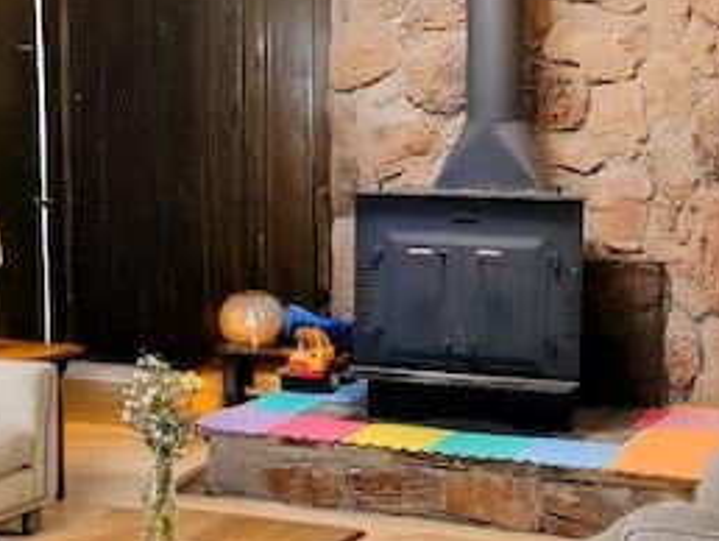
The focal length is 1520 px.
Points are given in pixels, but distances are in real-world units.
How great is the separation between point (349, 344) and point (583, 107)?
54.8 inches

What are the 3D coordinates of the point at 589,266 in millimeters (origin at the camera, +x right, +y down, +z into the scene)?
(911, -16, 5973)

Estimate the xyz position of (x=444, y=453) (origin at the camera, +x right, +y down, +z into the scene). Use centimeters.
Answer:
(29, 62, 515)

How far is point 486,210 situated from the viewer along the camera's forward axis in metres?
5.49

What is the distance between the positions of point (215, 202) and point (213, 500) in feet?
6.03

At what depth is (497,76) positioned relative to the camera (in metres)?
5.79

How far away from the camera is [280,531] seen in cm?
369

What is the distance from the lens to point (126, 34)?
7.02 m

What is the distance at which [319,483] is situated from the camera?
17.6 ft

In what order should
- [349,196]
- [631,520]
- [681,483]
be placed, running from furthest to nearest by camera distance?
[349,196] → [681,483] → [631,520]

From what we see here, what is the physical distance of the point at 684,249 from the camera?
582 centimetres

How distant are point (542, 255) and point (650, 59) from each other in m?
0.98

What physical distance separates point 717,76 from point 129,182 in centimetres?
279

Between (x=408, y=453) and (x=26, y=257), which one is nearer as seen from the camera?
(x=408, y=453)

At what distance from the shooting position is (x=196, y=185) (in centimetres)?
694

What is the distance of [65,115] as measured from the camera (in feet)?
23.4

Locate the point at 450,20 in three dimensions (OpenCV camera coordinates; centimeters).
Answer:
(37, -100, 612)

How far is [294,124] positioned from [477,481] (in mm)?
2245

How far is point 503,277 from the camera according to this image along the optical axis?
5.46m

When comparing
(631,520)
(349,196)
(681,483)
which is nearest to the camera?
(631,520)

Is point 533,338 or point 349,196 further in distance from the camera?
point 349,196

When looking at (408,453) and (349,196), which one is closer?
(408,453)

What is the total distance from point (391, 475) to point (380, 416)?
0.45m
